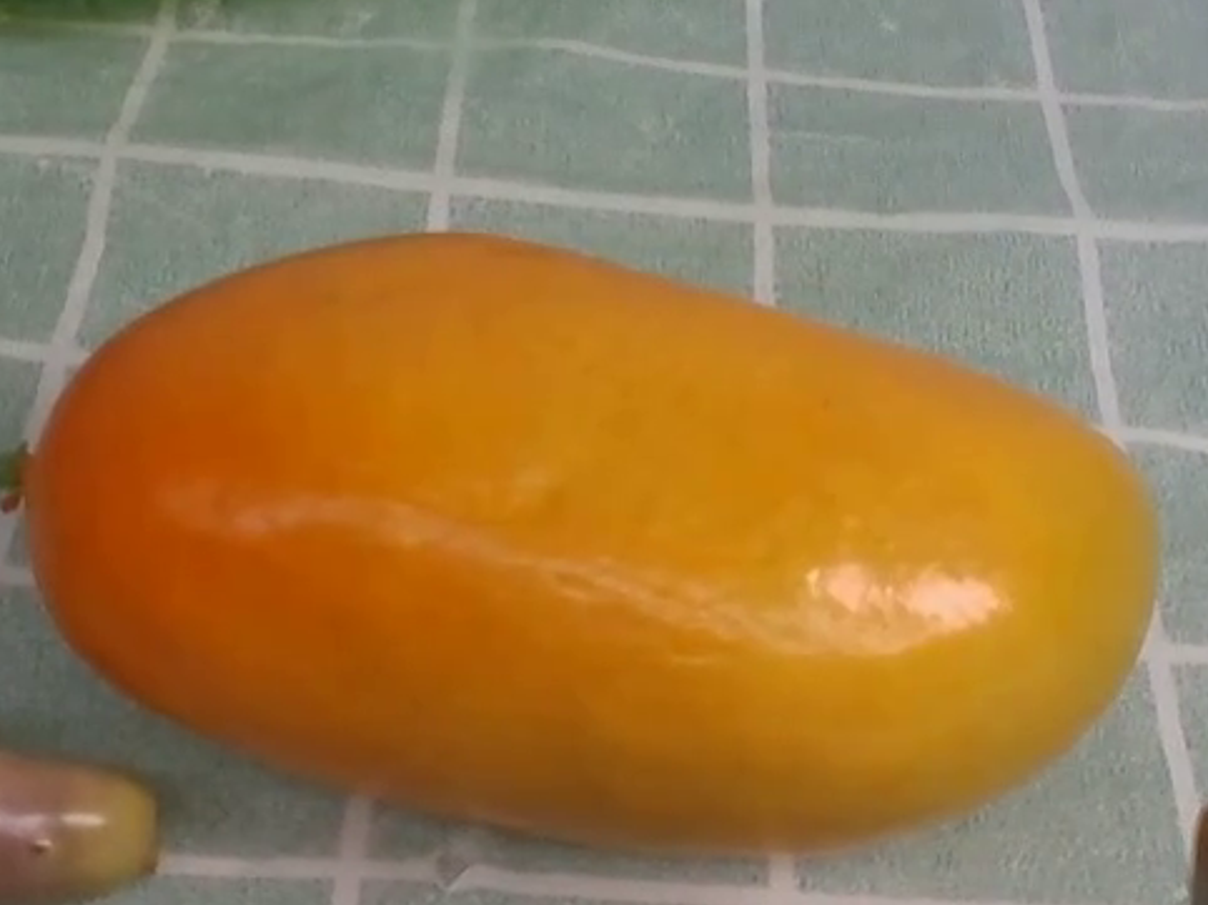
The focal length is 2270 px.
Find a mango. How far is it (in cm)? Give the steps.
Position in the image: (562, 545)
Edge pixels: (52, 409), (1111, 701)
Size in the image = √((1111 - 52)² + (701 - 409)²) = 1099 px
Actual size ≈ 11.1 cm
Distance = focal length · actual size / size in the image = 2270 · 11.1 / 1099 = 22.9 cm
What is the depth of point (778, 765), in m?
0.215
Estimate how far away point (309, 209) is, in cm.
32.7
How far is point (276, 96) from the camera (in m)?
0.346
